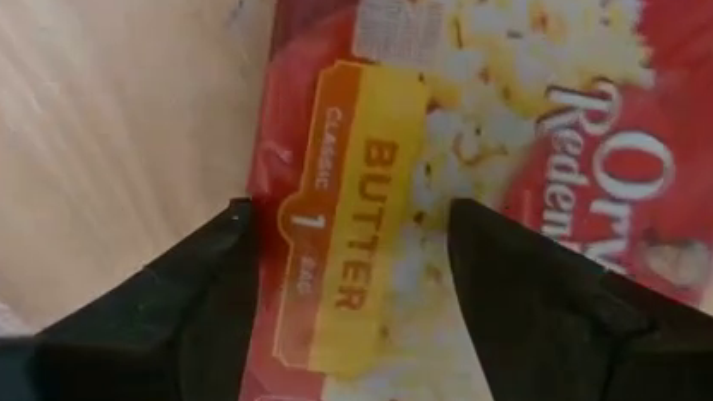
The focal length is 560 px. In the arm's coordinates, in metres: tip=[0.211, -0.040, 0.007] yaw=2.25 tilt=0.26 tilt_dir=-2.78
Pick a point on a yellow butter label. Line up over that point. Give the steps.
Yellow butter label: pixel (357, 225)
Going straight down, the gripper lands at: (362, 232)
Gap right in the image ≈ -0.002 m
Gap up in the image ≈ 0.003 m
Image right, in the arm's axes = (cos(yaw), sin(yaw)) = (cos(2.25), sin(2.25)) = (-0.628, 0.778)
Image up, in the arm's axes = (-sin(yaw), cos(yaw)) = (-0.778, -0.628)
Move = gap right · image right + gap up · image up = -0.002 · (-0.628, 0.778) + 0.003 · (-0.778, -0.628) = (-0.001, -0.003) m
Goal = tip + move = (0.211, -0.040) + (-0.001, -0.003) = (0.210, -0.043) m
Length of the move = √((-0.001)² + (-0.003)²) = 0.003 m
Lined up before the move (within 0.02 m)? 0.003 < 0.02, so yes
